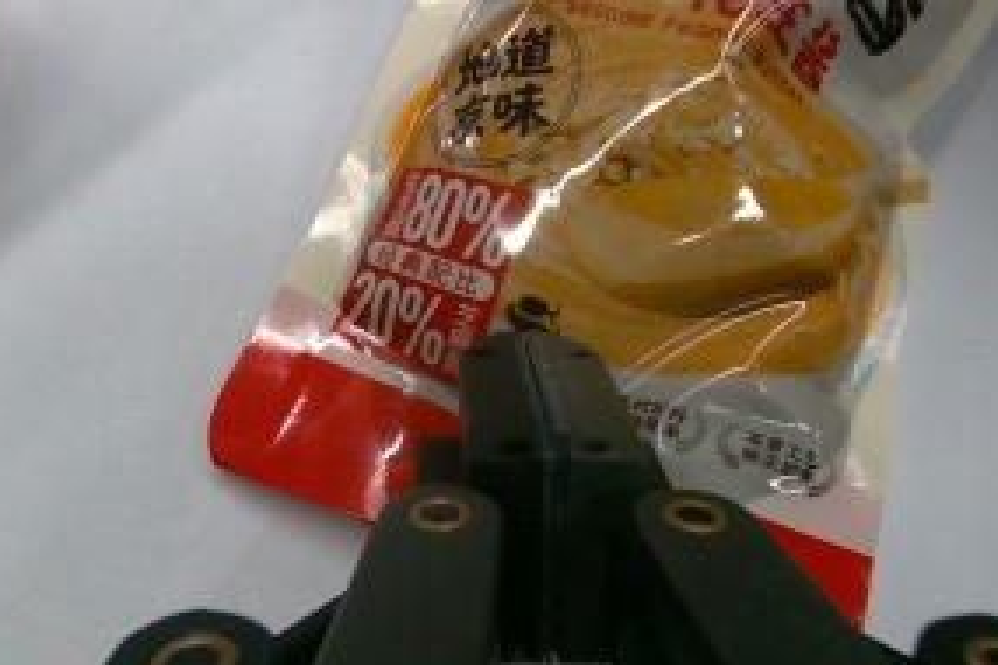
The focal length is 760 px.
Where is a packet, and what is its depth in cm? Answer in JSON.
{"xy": [628, 183], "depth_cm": 11.2}
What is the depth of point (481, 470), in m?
0.077
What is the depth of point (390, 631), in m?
0.059
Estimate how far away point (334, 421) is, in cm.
10.9
